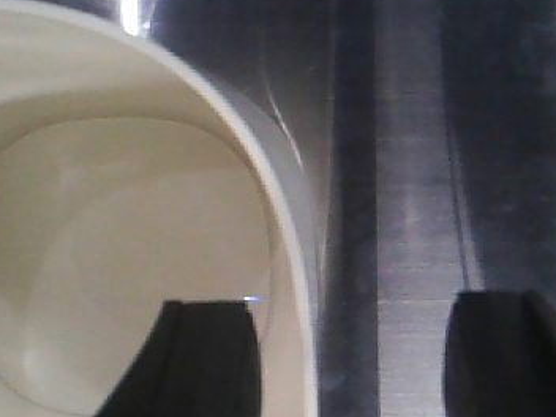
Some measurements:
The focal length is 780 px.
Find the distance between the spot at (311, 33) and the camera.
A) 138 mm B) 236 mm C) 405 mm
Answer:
B
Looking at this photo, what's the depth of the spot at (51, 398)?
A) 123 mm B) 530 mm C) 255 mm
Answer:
C
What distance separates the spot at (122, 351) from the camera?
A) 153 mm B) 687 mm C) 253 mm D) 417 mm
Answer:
C
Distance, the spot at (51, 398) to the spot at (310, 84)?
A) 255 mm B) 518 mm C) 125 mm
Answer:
C
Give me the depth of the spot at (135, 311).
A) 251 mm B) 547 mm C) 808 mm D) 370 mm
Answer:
A
